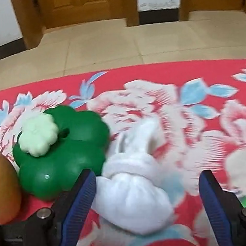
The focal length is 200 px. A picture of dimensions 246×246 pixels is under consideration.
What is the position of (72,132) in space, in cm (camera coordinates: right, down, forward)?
(-4.4, 0.8, 16.9)

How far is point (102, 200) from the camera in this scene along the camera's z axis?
11.8cm

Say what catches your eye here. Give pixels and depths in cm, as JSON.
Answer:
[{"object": "green clover-shaped container", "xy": [63, 157], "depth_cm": 15.5}]

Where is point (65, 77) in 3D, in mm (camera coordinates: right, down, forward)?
(-80, -62, 268)

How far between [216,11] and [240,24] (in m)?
0.321

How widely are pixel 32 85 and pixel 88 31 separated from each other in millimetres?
1508

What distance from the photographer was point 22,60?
1.457 m

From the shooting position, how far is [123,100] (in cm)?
22.3

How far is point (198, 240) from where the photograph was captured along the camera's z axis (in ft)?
0.405

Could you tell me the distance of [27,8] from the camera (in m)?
1.352

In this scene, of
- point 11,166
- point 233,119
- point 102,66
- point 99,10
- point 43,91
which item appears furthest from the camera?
point 99,10

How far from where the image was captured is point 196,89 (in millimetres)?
221

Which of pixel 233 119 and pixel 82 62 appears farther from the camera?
pixel 82 62

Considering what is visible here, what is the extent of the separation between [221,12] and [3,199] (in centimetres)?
224.2

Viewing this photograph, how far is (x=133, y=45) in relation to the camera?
135.3cm

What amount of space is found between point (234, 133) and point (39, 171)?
180 mm

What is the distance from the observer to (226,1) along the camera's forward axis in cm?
164.3

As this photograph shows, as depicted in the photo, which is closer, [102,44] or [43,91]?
[43,91]
